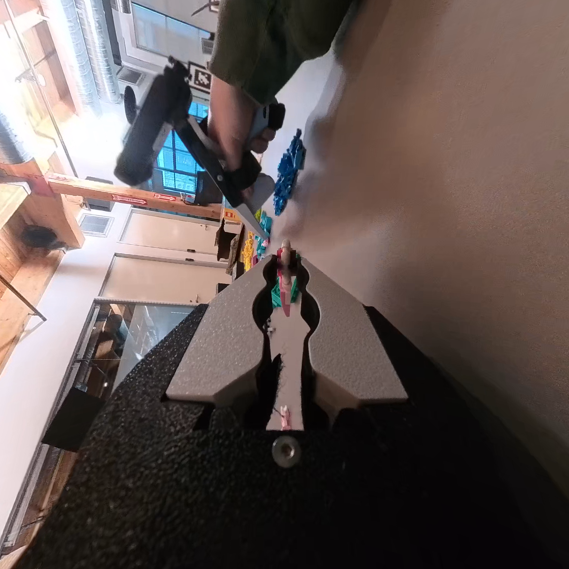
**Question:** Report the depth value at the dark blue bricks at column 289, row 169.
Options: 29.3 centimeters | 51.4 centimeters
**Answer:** 29.3 centimeters

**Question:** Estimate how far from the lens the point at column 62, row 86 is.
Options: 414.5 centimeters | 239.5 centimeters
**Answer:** 414.5 centimeters

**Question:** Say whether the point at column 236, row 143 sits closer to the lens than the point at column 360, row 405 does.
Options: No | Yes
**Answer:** No

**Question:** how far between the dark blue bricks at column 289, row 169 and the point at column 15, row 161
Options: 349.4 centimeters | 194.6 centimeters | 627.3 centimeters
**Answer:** 349.4 centimeters

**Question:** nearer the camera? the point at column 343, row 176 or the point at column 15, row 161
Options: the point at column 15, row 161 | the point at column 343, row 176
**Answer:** the point at column 343, row 176

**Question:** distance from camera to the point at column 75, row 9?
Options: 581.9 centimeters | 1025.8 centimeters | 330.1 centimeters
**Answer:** 330.1 centimeters

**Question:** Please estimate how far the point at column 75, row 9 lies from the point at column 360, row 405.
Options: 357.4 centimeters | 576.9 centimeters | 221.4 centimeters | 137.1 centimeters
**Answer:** 576.9 centimeters

